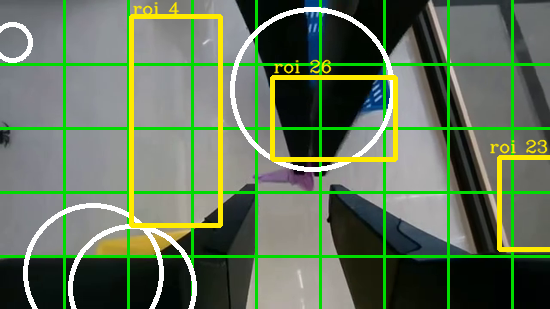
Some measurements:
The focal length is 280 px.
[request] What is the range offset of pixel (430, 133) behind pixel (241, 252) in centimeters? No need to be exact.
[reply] 29 cm
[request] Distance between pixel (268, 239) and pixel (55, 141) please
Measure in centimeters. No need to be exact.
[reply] 29 cm
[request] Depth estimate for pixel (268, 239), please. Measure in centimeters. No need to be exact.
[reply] 32 cm
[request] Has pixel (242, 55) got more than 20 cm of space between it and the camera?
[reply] Yes
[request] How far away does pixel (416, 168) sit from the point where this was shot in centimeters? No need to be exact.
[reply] 35 cm
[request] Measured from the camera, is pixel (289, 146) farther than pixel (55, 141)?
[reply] No
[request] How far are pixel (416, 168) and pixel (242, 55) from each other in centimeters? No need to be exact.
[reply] 27 cm
